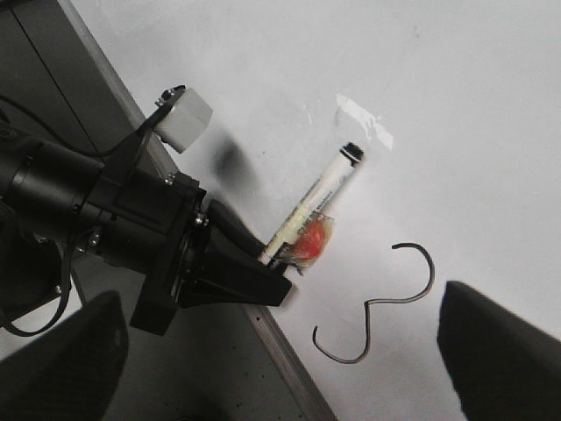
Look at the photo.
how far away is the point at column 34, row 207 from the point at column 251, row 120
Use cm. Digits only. 17.7
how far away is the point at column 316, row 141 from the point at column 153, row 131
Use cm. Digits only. 11.5
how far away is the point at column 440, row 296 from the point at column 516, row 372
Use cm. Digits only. 16.7
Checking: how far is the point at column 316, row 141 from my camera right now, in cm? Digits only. 31.1
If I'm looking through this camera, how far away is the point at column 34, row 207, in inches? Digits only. 9.5
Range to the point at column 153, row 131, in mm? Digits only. 255
